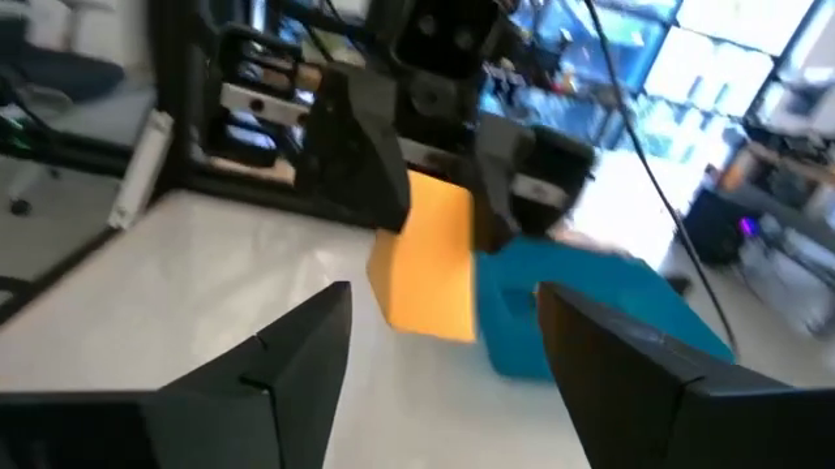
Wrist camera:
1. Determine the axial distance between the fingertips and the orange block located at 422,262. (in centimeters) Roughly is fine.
around 2 centimeters
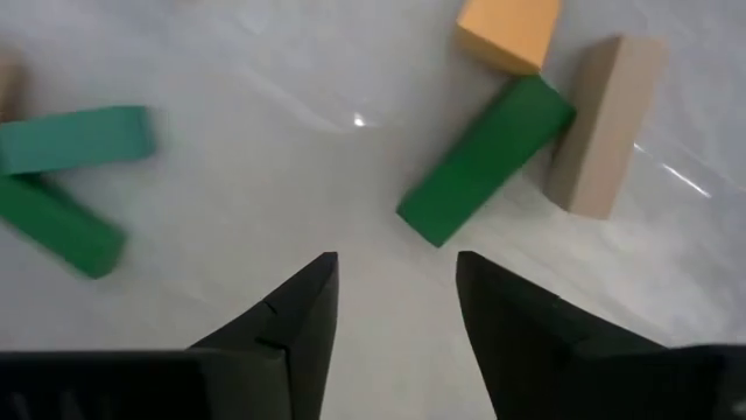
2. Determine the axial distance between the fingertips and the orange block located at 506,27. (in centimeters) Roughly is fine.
around 3 centimeters
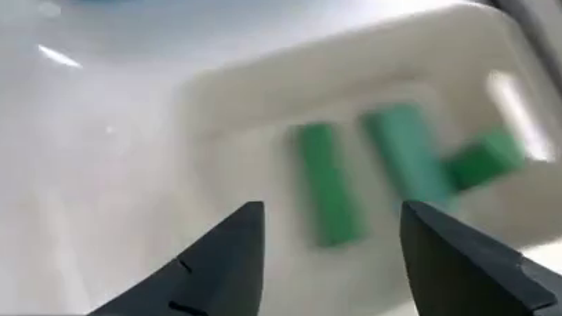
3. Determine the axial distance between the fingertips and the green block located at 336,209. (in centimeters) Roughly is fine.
around 14 centimeters
